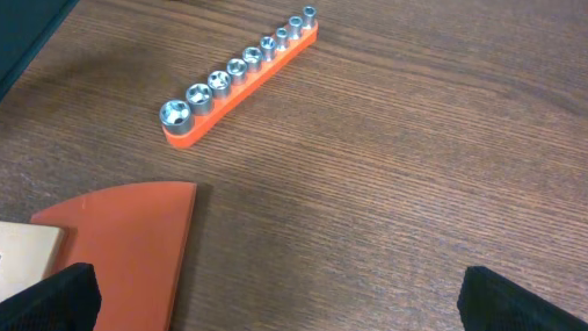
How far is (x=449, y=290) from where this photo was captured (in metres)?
0.18

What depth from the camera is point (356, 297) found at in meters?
0.18

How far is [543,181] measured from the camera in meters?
0.21

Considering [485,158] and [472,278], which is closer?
[472,278]

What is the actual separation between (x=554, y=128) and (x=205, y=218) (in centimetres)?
21.2

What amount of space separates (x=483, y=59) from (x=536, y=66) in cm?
3.6

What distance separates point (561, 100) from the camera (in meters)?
0.24

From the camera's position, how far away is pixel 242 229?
18.6cm

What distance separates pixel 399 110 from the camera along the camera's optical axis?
0.745 ft

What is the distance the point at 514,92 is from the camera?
9.52 inches

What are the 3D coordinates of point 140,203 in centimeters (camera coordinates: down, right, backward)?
(1.9, -7.5, -18.1)

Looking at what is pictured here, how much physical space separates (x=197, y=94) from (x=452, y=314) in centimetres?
16.2

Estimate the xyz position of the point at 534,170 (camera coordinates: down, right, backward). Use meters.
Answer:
(0.002, 0.135, -0.217)

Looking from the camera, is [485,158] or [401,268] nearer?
[401,268]

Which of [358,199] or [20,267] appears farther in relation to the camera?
[358,199]

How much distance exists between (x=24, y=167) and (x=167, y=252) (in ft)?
0.30

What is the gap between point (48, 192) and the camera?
0.18 metres

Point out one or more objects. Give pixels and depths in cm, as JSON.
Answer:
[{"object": "orange scraper", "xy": [125, 253], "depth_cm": 17.0}]
